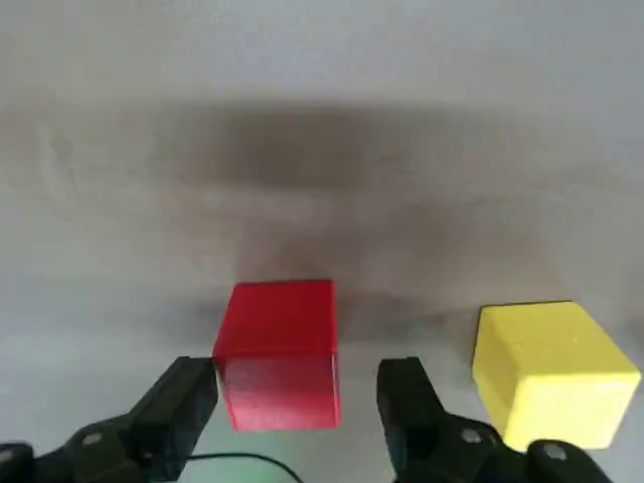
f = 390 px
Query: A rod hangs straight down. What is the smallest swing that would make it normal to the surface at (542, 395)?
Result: Around 3 degrees
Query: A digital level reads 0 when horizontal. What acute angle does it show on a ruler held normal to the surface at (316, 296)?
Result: Around 2 degrees
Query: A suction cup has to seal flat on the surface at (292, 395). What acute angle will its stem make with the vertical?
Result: Around 1 degree
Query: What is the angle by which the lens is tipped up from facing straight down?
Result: Around 28 degrees
